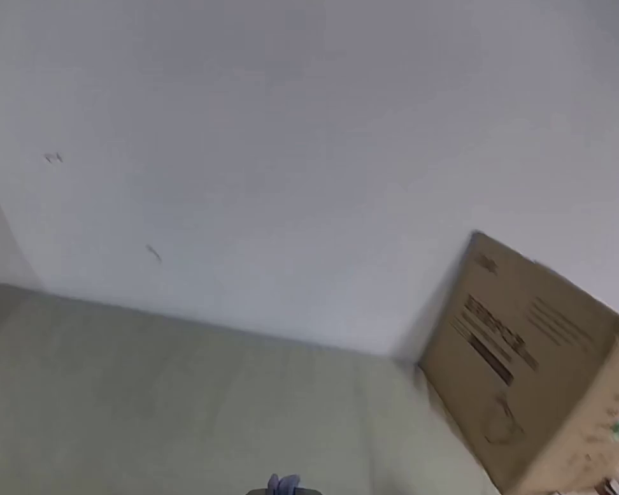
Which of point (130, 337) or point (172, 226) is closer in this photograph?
point (130, 337)

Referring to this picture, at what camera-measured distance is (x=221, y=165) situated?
93.9cm

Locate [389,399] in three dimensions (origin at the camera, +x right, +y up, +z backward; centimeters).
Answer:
(22.5, -40.6, -90.9)

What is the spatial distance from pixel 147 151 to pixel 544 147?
4.032 ft

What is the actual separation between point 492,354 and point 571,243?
2.254 ft

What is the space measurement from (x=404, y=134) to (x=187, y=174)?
602 mm

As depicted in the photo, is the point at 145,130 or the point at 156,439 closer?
the point at 156,439

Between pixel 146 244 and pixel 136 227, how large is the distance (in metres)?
0.06

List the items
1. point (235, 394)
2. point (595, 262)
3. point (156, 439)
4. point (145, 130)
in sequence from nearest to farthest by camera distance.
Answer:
point (156, 439), point (235, 394), point (145, 130), point (595, 262)

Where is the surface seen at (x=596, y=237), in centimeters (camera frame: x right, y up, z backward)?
(117.3, 11.6, -120.9)

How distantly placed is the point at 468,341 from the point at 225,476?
2.619 feet

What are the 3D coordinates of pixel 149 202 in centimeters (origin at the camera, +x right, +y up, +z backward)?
(-42.8, 13.7, -92.7)

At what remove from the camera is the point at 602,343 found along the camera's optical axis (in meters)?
0.57

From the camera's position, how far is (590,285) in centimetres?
127.1

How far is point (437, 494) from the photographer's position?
23.66 inches

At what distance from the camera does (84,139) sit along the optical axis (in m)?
0.84

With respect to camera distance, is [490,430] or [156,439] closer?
[156,439]

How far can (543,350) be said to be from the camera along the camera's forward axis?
722mm

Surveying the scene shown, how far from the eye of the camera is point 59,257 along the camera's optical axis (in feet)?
2.98

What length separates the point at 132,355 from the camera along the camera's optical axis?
2.478 feet

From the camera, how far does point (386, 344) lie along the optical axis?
116.9 centimetres

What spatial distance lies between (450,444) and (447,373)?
0.923 ft

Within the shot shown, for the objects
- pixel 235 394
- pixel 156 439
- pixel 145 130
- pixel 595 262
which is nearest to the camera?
pixel 156 439
